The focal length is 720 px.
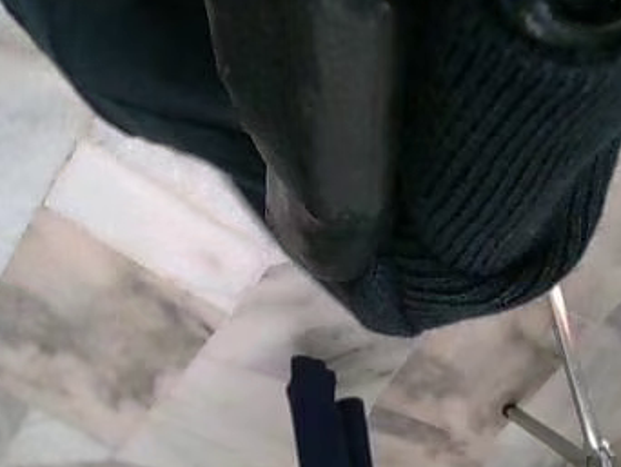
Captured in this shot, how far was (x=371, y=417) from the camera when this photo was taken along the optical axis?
1264mm

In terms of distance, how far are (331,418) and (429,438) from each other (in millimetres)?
408

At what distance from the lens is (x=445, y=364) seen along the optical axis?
3.950ft

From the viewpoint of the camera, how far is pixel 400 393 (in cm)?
123.0

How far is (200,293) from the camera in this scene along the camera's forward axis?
102.5cm

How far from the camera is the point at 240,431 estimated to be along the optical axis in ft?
4.034

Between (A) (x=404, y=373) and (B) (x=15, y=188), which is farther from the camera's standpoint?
(A) (x=404, y=373)

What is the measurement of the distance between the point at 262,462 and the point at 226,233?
0.530 metres

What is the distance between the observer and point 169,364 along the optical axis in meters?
1.104

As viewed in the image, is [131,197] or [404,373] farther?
[404,373]

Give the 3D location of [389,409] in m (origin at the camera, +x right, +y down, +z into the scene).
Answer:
(0.139, 0.309, 1.256)

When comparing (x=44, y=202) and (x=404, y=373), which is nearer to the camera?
(x=44, y=202)

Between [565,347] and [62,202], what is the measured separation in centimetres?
69.6

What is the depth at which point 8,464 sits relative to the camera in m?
1.189

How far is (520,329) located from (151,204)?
0.627 m

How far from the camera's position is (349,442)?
1.021 m

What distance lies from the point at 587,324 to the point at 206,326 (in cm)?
63.2

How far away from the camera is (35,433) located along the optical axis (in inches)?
45.47

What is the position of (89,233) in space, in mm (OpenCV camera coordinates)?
(-277, 1, 941)

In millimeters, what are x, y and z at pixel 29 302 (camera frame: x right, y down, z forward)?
(-376, 94, 993)

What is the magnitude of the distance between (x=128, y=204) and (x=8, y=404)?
1.363 ft
